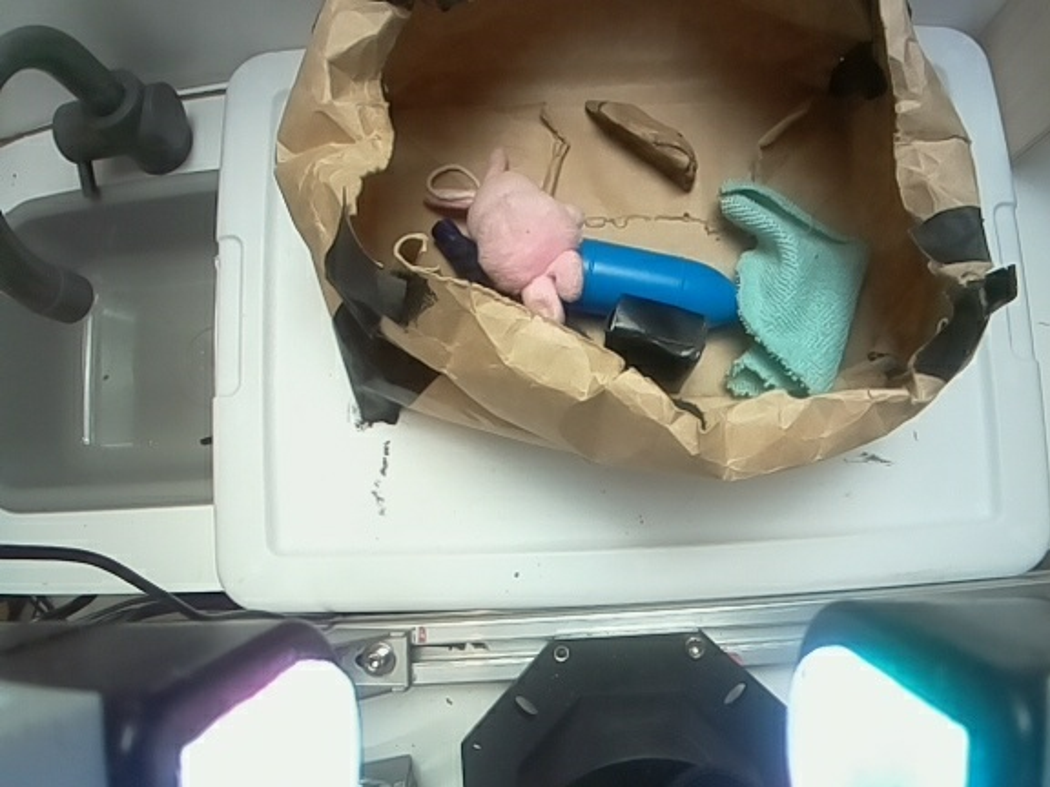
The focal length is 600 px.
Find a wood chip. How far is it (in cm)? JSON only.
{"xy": [642, 139], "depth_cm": 28.8}
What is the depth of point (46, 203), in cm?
30.6
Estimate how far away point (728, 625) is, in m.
0.28
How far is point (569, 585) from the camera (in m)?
0.28
